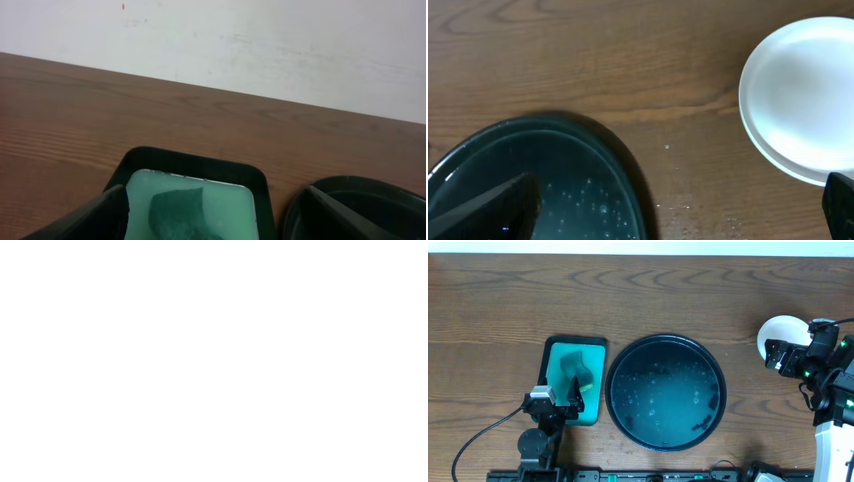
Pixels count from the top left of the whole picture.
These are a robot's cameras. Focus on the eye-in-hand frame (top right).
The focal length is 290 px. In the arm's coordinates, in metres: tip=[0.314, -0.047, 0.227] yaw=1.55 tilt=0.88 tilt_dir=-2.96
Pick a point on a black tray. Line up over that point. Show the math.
Black tray: at (555, 125)
Spot straight below the gripper: (730, 215)
Error right in the picture ~ -0.220 m
Error up in the picture ~ 0.108 m
Picture right, in the arm's axes = (cos(yaw), sin(yaw)) = (cos(1.55), sin(1.55)) = (0.021, 1.000)
Picture up, in the arm's axes = (-sin(yaw), cos(yaw)) = (-1.000, 0.021)
Move = error right * picture right + error up * picture up = -0.220 * (0.021, 1.000) + 0.108 * (-1.000, 0.021) = (-0.113, -0.218) m
Target = tip + move = (0.314, -0.047) + (-0.113, -0.218) = (0.201, -0.265) m
Distance to move = sqrt((-0.113)**2 + (-0.218)**2) = 0.246 m
Already lined up (within 0.02 m)? 0.246 >= 0.02, so no
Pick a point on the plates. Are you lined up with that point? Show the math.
Plates: at (839, 98)
Spot straight below the gripper: (730, 215)
Error right in the picture ~ 0.128 m
Error up in the picture ~ 0.120 m
Picture right, in the arm's axes = (cos(yaw), sin(yaw)) = (cos(1.55), sin(1.55)) = (0.021, 1.000)
Picture up, in the arm's axes = (-sin(yaw), cos(yaw)) = (-1.000, 0.021)
Move = error right * picture right + error up * picture up = 0.128 * (0.021, 1.000) + 0.120 * (-1.000, 0.021) = (-0.117, 0.131) m
Target = tip + move = (0.314, -0.047) + (-0.117, 0.131) = (0.197, 0.084) m
Distance to move = sqrt((-0.117)**2 + 0.131**2) = 0.176 m
Lined up (within 0.02 m)? 0.176 >= 0.02, so no
